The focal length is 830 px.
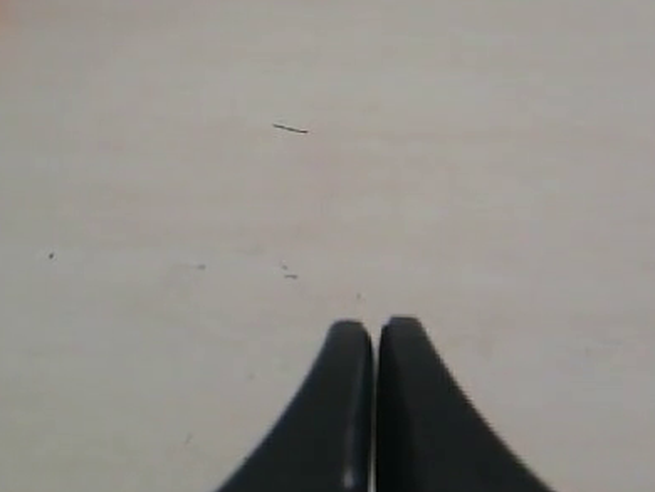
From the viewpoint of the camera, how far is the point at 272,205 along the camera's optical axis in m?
0.44

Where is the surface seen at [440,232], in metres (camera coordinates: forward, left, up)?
(0.410, -0.056, 0.007)

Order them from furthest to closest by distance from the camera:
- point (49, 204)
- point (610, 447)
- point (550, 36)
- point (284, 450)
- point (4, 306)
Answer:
point (550, 36) > point (49, 204) > point (4, 306) > point (610, 447) > point (284, 450)

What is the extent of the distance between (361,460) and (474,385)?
262mm

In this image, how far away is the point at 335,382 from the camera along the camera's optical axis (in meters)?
0.10

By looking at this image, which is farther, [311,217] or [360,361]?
[311,217]

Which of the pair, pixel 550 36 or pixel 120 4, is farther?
pixel 120 4

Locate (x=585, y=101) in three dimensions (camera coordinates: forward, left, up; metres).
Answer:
(0.487, -0.156, 0.087)

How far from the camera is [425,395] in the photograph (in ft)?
0.31

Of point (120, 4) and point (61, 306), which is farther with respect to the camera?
point (120, 4)

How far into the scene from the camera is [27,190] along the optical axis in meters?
0.46

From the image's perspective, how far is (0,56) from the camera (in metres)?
0.58

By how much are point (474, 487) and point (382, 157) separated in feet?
1.28

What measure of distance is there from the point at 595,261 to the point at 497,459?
0.32 metres

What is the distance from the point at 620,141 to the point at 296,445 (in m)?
0.41

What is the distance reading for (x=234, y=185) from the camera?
1.481 feet

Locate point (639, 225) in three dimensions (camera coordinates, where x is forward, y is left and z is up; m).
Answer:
(0.402, -0.153, 0.010)

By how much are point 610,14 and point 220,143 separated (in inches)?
11.64

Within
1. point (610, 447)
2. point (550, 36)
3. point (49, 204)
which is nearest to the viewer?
point (610, 447)

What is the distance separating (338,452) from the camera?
0.275ft

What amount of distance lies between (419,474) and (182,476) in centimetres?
25.7

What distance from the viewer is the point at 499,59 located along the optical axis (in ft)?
1.74

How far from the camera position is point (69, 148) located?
489 mm
